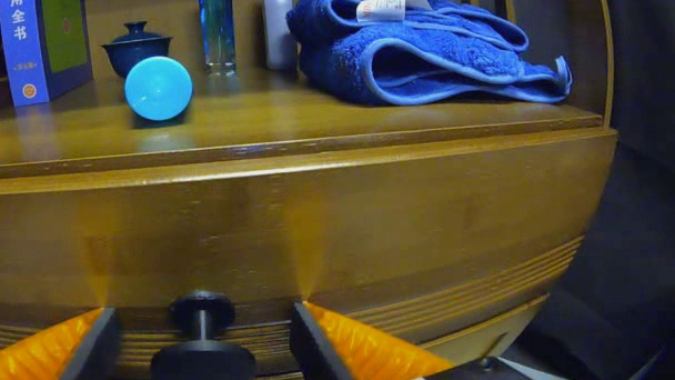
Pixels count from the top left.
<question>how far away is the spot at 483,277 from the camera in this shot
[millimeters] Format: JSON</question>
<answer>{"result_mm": 182}</answer>
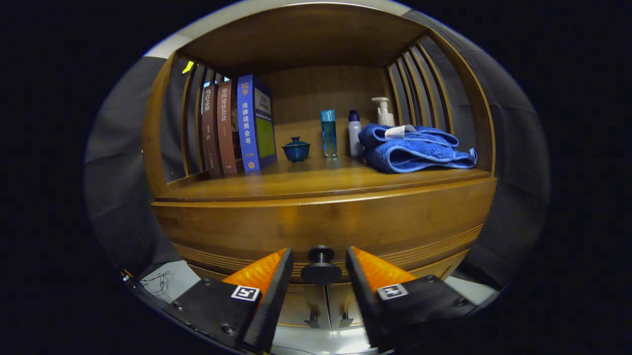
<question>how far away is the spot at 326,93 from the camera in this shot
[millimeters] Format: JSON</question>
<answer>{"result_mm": 426}</answer>
